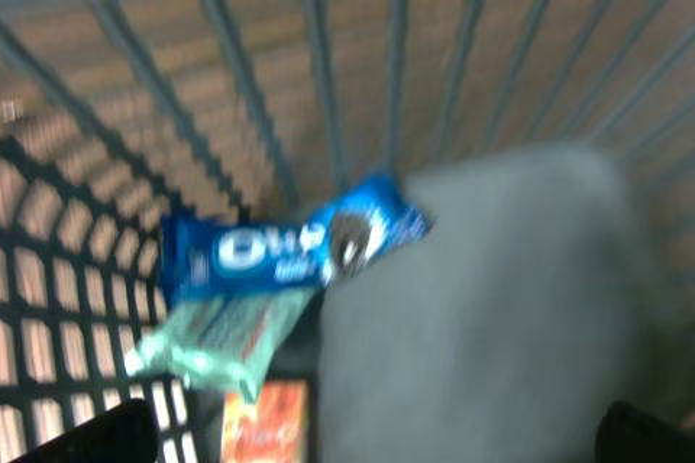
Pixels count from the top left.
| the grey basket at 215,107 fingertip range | 7.0 inches. |
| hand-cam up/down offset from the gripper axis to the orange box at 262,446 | Down by 6.8 inches. |
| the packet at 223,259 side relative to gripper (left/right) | Left. |
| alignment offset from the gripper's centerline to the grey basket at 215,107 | Left by 2.9 inches, up by 1.6 inches. |
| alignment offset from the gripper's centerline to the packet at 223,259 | Left by 3.8 inches, down by 2.3 inches. |
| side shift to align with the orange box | Left by 2.9 inches. |
